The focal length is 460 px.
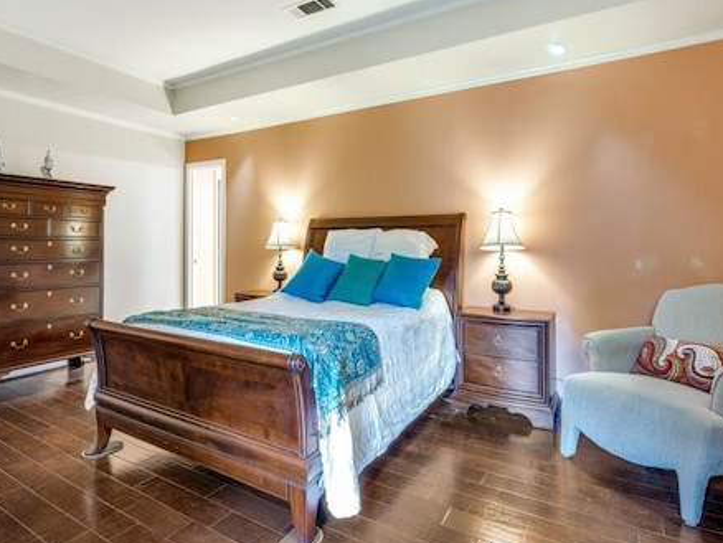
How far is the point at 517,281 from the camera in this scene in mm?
3557

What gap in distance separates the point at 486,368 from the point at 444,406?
479 mm

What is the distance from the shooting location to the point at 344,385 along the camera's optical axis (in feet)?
6.73

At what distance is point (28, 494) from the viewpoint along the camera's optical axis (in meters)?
2.16

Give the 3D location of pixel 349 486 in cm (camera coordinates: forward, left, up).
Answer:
(189, 6, -86)

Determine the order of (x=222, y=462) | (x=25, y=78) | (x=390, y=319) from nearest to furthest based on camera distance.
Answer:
(x=222, y=462)
(x=390, y=319)
(x=25, y=78)

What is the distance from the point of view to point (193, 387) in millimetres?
2166

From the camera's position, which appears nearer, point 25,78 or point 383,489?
point 383,489

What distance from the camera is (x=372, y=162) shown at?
4.13 meters

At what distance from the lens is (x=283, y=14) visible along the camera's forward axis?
3.07m

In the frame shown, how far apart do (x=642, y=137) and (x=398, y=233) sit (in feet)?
5.89

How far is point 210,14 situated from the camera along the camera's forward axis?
304 centimetres

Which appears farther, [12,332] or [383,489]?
[12,332]

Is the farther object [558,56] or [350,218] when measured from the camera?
[350,218]

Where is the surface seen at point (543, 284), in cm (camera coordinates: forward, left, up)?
(347, -134, -9)

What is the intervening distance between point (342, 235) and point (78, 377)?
2667mm

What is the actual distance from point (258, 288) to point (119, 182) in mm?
1841

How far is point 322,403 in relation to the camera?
190cm

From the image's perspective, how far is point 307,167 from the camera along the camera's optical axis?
14.7 ft

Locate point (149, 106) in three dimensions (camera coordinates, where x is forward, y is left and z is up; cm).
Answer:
(421, 205, 159)

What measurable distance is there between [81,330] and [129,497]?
2205 mm

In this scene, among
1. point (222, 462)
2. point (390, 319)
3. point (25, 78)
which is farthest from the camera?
point (25, 78)

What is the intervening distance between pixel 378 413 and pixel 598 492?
3.69ft
